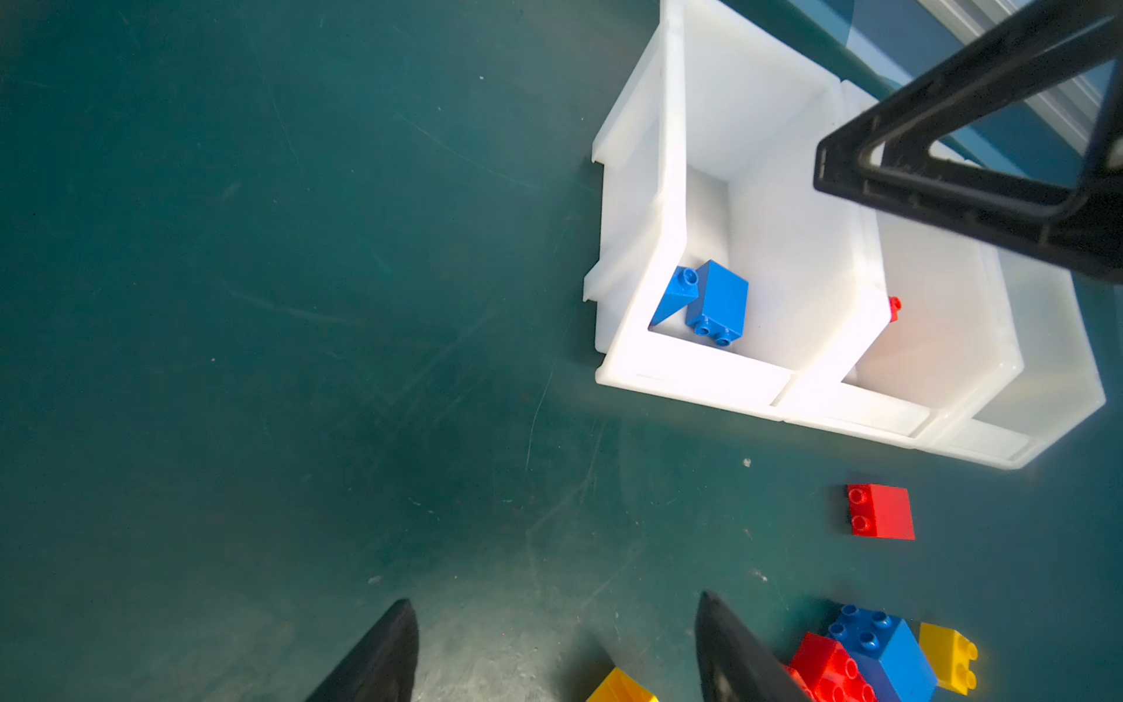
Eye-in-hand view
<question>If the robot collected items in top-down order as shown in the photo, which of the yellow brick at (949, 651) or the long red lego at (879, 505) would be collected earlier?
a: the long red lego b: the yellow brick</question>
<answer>a</answer>
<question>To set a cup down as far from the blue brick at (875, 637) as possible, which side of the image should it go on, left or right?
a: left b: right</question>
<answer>a</answer>
